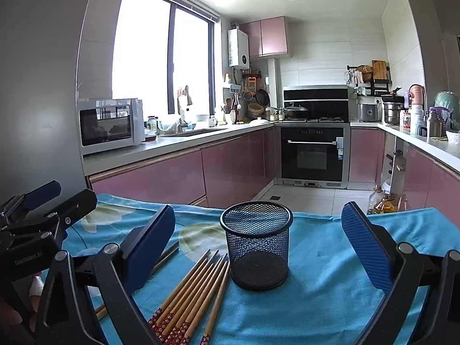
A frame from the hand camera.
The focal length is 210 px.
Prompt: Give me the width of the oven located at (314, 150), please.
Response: roughly 85 centimeters

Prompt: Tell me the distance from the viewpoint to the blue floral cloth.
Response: roughly 20 centimeters

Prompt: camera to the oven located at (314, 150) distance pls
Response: roughly 242 centimeters

